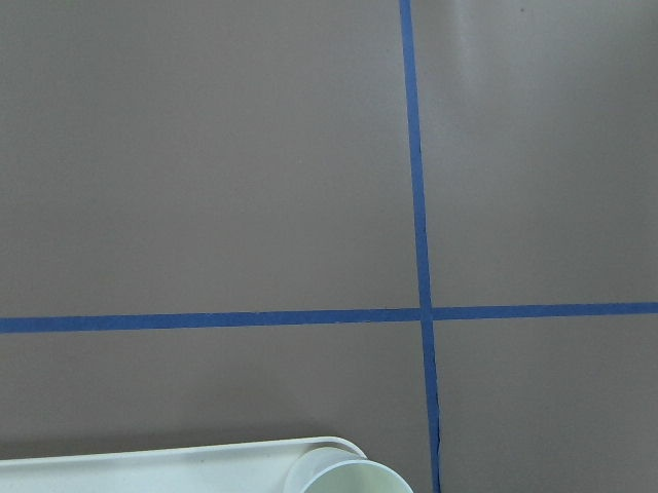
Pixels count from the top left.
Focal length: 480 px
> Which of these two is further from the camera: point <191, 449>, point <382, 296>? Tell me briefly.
point <382, 296>
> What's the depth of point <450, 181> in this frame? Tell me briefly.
0.402 m from the camera.
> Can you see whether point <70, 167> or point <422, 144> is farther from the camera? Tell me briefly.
I'd go with point <422, 144>.
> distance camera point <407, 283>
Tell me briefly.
I'd estimate 0.378 m.
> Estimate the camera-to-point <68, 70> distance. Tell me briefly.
I'd estimate 0.352 m.
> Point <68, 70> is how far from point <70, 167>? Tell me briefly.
Close to 0.076 m.
